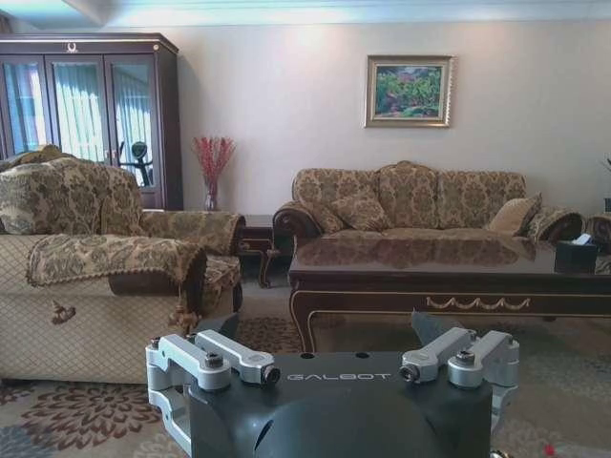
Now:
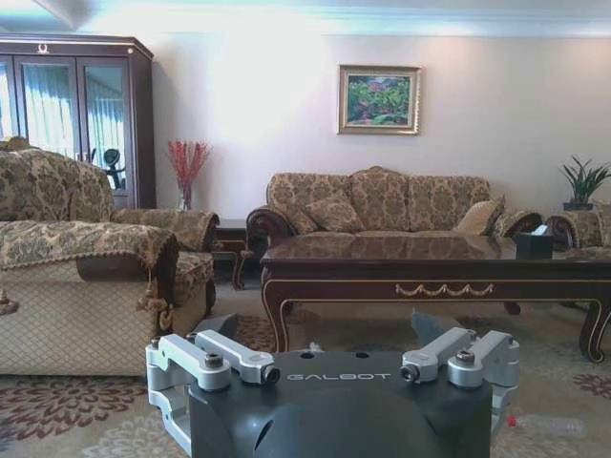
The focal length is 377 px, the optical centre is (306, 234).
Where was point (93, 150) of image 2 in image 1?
[121, 144]
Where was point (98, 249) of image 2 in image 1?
[129, 266]
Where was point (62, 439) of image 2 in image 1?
[99, 451]
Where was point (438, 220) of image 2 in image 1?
[469, 218]
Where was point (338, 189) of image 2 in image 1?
[365, 185]
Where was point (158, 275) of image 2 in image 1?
[188, 288]
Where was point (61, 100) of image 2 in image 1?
[90, 98]
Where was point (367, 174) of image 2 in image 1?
[395, 169]
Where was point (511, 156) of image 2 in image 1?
[548, 149]
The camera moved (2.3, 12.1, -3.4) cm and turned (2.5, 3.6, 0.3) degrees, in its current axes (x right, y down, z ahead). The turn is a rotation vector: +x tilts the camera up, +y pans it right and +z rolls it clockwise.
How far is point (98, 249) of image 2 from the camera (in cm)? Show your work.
Same point in image 1: (129, 266)
Lens distortion: small
Without the rotation = (129, 266) rotated by (-2.5, -3.6, -0.3) degrees = (98, 285)
Shift in y = 285 - 249 = 36 px
Pixels from centre = 285 - 234 = 51 px
Depth = (focal length * move down - pixels from centre * move ahead) / shift = (377 * 12.1 - 51 * (-3.4)) / 36 = (4561.7 - (-173.4)) / 36 = 4735.1 / 36 = 131.5 cm
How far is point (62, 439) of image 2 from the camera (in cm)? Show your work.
Same point in image 1: (99, 451)
Lens distortion: small
Without the rotation = (99, 451) rotated by (-2.5, -3.6, -0.3) degrees = (62, 484)
Shift in y = 484 - 439 = 45 px
Pixels from centre = 484 - 234 = 250 px
Depth = (focal length * move down - pixels from centre * move ahead) / shift = (377 * 12.1 - 250 * (-3.4)) / 45 = (4561.7 - (-850)) / 45 = 5411.7 / 45 = 120.3 cm
